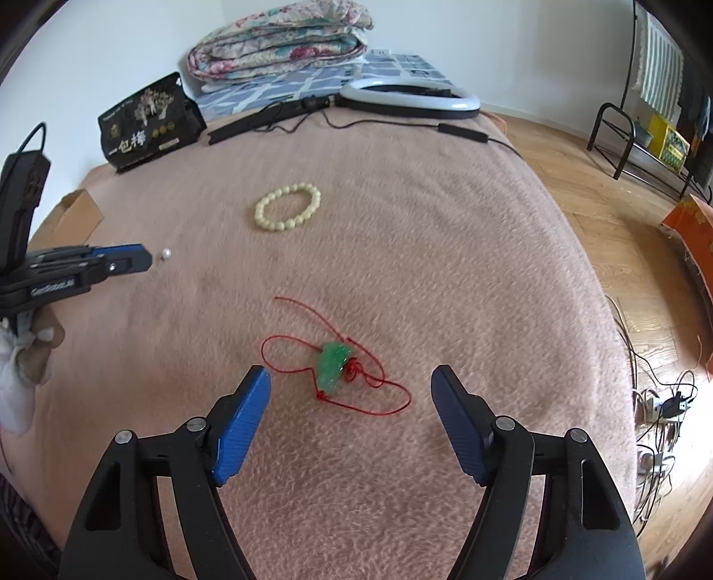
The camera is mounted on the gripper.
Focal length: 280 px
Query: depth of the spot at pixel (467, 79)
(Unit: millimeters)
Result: about 1065 millimetres
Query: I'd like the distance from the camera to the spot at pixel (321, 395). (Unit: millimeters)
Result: about 137 millimetres
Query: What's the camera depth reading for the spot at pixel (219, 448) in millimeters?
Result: about 63 millimetres
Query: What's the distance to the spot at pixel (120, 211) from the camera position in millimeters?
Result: about 289 millimetres
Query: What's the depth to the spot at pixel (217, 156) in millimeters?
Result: about 324 millimetres
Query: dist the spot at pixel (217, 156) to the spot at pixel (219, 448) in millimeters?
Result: about 389 millimetres
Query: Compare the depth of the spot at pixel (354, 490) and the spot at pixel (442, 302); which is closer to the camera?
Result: the spot at pixel (354, 490)
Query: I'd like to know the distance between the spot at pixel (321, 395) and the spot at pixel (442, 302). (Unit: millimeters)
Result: about 90 millimetres
